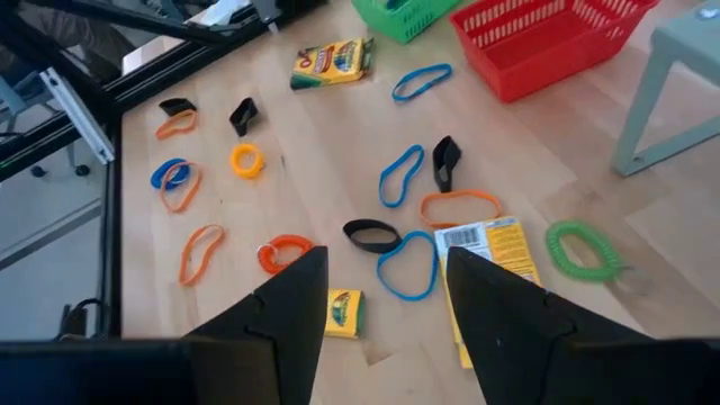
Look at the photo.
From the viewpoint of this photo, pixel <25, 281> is 1.78 m away.
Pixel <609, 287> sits 0.27 m from the camera.
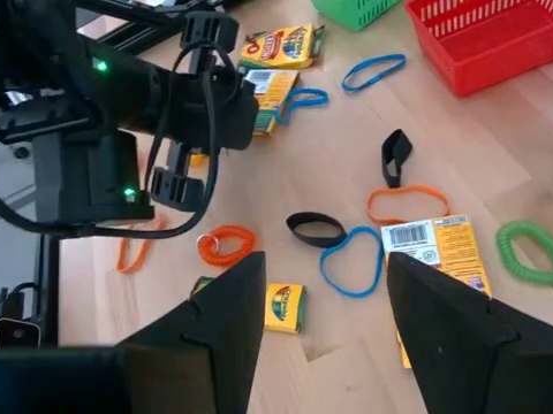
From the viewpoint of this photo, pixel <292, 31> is 0.49 m away.
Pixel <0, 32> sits 0.19 m from the camera.
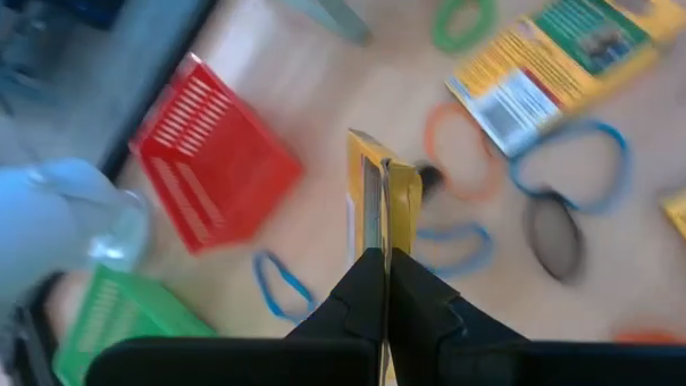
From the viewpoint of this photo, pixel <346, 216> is 0.29 m away.
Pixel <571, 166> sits 0.22 m from the camera.
